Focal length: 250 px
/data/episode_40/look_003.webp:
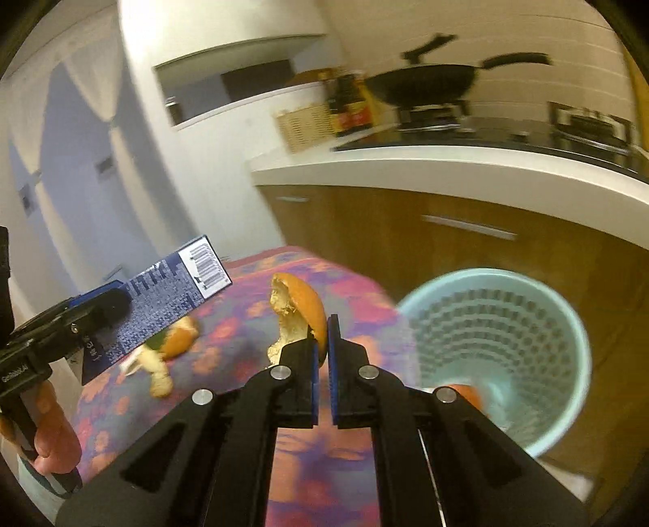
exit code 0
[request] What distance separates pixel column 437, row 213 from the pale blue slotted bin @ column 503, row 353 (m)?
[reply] 0.27 m
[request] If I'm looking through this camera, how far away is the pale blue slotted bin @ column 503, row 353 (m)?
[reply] 0.33 m
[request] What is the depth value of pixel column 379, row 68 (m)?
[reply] 0.75 m
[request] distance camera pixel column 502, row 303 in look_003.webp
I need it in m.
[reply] 0.31 m
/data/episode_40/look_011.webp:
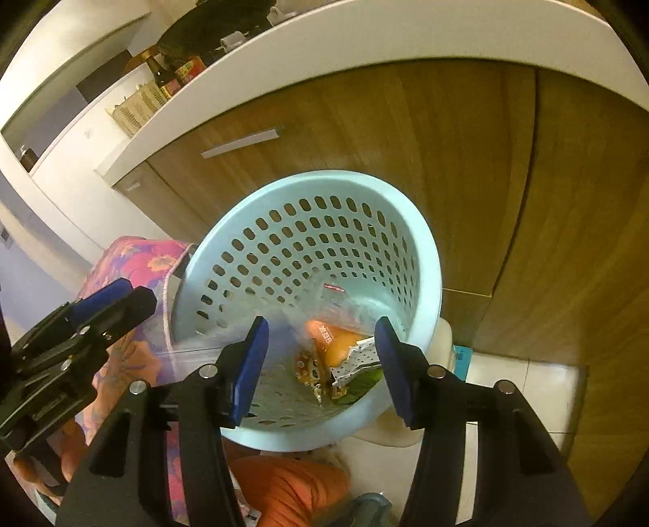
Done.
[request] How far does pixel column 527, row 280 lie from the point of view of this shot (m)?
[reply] 0.25 m
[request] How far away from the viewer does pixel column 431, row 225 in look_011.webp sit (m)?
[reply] 0.27 m
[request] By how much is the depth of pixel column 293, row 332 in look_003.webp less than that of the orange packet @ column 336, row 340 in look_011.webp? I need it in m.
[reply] 0.22 m
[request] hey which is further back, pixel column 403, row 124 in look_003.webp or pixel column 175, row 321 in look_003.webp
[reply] Pixel column 403, row 124 in look_003.webp
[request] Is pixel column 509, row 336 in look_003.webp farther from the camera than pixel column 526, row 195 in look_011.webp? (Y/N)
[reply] Y
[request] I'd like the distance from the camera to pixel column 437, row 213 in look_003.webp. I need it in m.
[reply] 0.35 m
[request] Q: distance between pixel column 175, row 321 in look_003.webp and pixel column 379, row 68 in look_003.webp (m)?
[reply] 1.07 m
